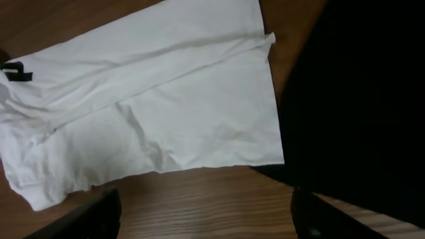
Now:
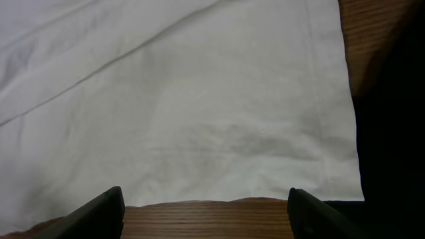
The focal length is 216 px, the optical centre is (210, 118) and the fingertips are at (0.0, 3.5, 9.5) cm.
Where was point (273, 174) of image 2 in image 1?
[241, 151]
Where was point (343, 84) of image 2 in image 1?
[273, 105]
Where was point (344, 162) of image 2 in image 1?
[275, 144]
